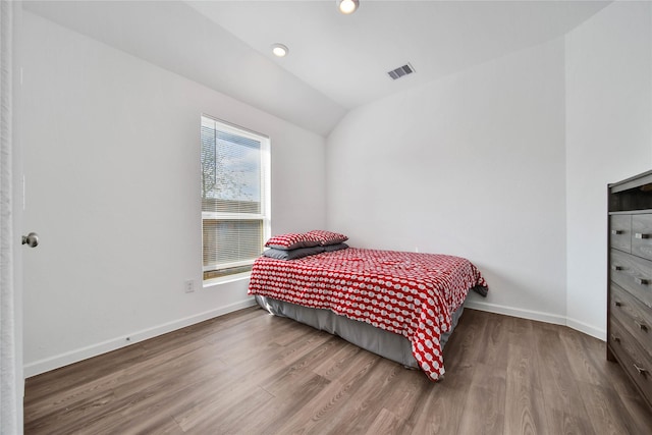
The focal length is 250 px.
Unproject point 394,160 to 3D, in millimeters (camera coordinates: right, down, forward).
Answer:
(901, -748, 3318)

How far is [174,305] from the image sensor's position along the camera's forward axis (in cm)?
228

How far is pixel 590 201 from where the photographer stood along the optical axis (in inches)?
84.0

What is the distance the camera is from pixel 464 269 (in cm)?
236

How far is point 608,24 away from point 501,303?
2.50 meters

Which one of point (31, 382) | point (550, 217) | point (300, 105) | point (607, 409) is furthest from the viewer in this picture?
point (300, 105)

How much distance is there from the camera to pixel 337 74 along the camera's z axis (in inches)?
114

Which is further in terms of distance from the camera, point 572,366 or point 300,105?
point 300,105

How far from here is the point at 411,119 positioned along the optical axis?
317 cm

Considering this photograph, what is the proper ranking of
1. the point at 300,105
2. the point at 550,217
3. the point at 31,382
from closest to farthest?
1. the point at 31,382
2. the point at 550,217
3. the point at 300,105

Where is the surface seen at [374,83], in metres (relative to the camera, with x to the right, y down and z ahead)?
(0.58, -1.62, 3.05)

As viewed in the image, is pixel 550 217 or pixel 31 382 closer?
pixel 31 382

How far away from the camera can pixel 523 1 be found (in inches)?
77.3

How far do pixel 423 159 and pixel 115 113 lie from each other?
9.96ft

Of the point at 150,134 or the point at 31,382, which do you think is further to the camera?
the point at 150,134

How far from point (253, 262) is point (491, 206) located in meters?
2.74

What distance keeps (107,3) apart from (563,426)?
3.67m

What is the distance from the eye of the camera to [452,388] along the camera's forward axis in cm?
149

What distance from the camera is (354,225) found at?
3701mm

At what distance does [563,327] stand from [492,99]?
228 centimetres

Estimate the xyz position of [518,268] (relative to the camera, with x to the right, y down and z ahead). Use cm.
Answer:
(191, 51, 251)

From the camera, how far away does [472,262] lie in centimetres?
274

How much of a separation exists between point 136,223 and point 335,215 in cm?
251
